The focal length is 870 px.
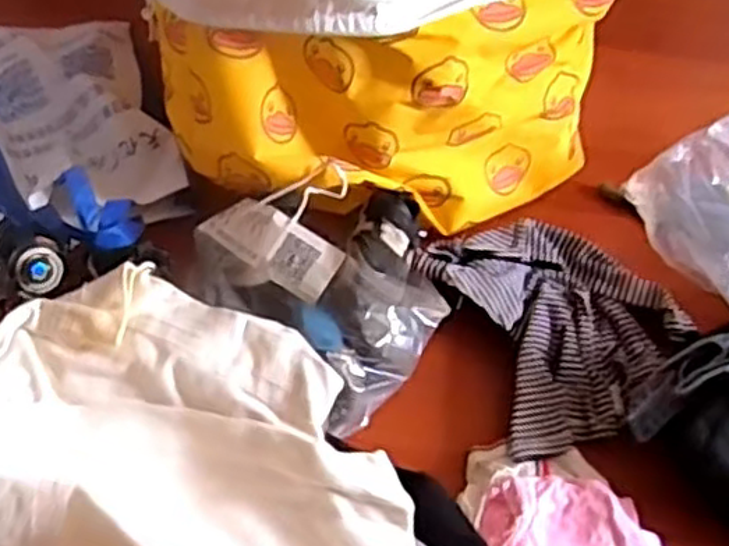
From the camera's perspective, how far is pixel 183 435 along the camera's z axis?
0.827ft

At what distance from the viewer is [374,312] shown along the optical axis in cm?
84.2

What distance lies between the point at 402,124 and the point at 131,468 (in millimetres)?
710

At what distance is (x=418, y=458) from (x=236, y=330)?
0.65 meters

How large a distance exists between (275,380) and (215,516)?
4.5 centimetres

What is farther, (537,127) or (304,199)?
(537,127)

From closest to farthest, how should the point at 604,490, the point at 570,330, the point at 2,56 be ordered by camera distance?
the point at 604,490
the point at 570,330
the point at 2,56

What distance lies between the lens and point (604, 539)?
0.81 meters

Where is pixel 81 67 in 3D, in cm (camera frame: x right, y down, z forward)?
(-35.7, -26.0, 104.9)

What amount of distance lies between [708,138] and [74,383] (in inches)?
37.84

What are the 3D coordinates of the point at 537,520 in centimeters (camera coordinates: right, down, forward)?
(15.1, 22.1, 80.6)

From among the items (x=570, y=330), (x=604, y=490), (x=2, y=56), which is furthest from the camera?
(x=2, y=56)

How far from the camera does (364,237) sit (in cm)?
90.9

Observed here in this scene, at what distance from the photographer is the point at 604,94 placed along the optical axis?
1.26 meters

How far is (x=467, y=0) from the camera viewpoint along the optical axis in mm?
872

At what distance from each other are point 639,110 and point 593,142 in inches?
4.82

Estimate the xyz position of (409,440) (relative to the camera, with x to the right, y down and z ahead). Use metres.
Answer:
(0.042, 0.167, 0.884)

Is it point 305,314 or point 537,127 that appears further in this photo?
point 537,127

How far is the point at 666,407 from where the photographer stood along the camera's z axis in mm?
857

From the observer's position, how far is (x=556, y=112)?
40.59 inches

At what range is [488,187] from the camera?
104.4 cm

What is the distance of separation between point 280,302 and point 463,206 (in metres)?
0.28
